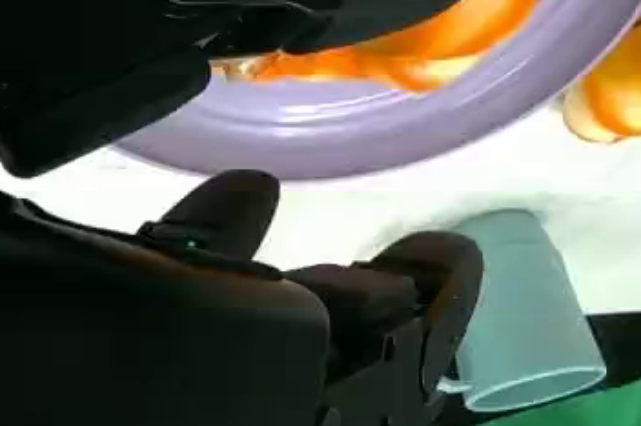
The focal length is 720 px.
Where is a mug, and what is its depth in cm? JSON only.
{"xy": [529, 352], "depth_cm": 37.3}
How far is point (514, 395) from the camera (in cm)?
40.9
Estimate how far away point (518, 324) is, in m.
0.380
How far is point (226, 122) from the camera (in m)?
0.264
